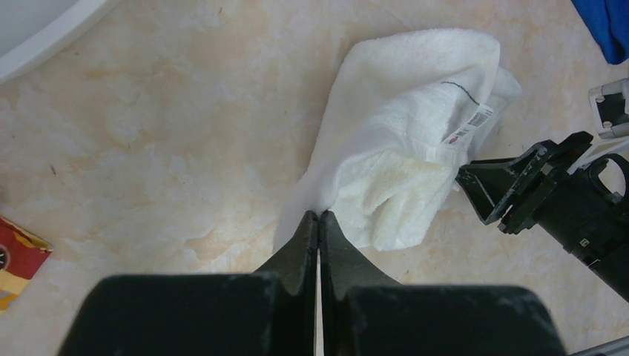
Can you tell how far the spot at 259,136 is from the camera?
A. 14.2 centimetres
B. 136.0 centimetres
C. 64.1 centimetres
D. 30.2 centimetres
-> D.
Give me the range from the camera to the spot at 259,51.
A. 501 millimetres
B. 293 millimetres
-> B.
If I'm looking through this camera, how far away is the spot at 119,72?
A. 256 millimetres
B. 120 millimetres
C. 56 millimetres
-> A.
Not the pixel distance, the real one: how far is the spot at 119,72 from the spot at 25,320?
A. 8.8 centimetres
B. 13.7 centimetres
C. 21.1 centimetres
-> C.
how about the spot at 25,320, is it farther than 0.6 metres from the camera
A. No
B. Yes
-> A.
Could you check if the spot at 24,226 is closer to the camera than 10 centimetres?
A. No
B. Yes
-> A.
